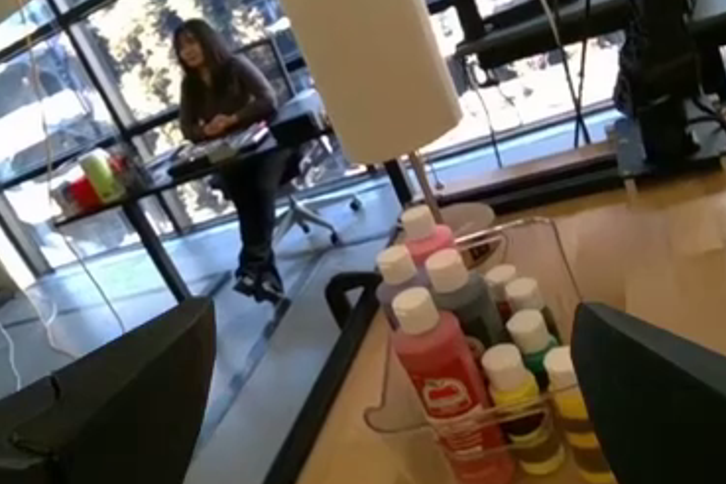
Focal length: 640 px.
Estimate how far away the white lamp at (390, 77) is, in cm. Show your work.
Real size ≈ 14.4 cm
Edges: (324, 102), (442, 58)
Apparent size = √((442 − 324)² + (102 − 58)²) = 126 px
Depth = focal length × real size ÷ apparent size = 640 × 14.4 ÷ 126 = 73.1 cm
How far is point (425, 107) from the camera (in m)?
0.727
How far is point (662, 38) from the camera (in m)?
0.701
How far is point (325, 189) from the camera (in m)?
3.627
